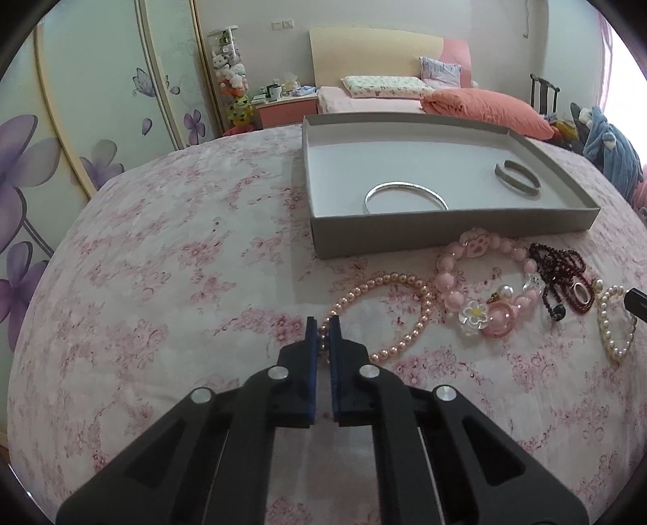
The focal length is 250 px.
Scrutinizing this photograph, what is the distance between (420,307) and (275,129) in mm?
332

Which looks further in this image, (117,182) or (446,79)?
(446,79)

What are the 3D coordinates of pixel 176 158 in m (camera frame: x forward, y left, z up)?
(0.325, 0.236, 0.170)

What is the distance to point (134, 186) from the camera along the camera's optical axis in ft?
0.95

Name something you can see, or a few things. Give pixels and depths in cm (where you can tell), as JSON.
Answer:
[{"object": "pink pearl bracelet", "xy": [423, 303]}, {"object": "chunky pink bead bracelet", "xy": [491, 282]}, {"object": "grey box", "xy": [445, 232], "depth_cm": 14.9}, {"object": "bed", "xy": [161, 263], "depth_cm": 17.5}, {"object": "silver bangle", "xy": [407, 187]}]

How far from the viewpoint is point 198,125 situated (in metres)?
1.44

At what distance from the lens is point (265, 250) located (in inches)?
6.82

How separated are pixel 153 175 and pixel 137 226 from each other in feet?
0.45

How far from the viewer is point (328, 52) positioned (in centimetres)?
144.9

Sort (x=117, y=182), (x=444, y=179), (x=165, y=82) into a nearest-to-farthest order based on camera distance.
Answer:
(x=444, y=179), (x=117, y=182), (x=165, y=82)

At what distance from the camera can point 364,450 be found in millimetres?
89

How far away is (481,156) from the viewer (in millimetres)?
253

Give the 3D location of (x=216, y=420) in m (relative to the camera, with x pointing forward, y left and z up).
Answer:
(0.056, 0.030, -0.045)

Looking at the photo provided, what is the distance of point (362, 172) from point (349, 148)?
5.9cm

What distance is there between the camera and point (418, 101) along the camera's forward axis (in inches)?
54.44

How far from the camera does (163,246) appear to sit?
0.19 meters

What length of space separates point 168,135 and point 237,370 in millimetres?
1508

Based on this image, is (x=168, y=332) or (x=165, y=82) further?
(x=165, y=82)
